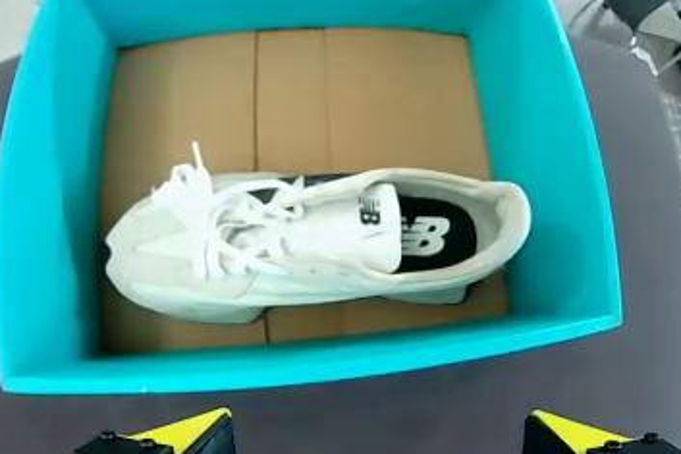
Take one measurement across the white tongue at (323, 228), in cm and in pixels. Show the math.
True size ≈ 7.1 cm
Opposite edges: (276, 228), (400, 228)
Size in the image = 400 − 276 = 124 px
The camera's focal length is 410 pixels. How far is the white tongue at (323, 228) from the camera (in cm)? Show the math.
Distance = focal length × true size / size in the image = 410 × 7.1 / 124 = 23.5 cm
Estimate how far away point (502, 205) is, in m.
0.238
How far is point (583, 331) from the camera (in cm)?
21.6
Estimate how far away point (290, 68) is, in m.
0.327
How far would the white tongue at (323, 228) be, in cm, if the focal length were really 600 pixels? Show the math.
Distance = focal length × true size / size in the image = 600 × 7.1 / 124 = 34.4 cm
